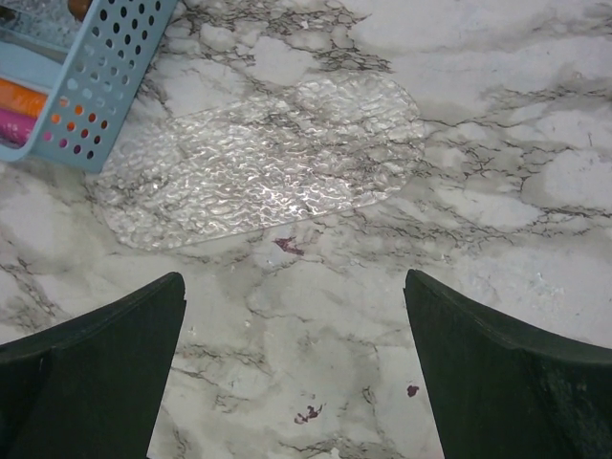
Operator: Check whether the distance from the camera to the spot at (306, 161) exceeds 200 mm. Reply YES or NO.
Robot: YES
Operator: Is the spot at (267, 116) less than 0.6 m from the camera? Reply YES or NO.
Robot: YES
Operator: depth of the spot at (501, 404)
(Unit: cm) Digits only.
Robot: 7.4
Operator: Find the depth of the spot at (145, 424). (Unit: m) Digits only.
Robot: 0.113
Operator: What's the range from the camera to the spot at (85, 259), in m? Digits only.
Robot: 0.344
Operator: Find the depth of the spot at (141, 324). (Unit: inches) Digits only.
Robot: 4.3
